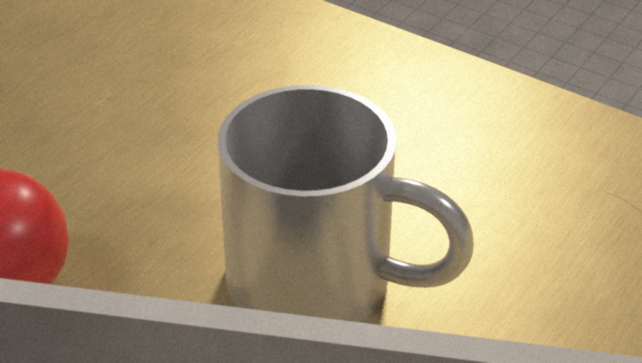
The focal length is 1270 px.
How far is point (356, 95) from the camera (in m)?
0.526
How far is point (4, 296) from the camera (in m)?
0.440
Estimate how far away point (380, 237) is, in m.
0.513
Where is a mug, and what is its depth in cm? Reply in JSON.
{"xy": [326, 228], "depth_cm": 48.9}
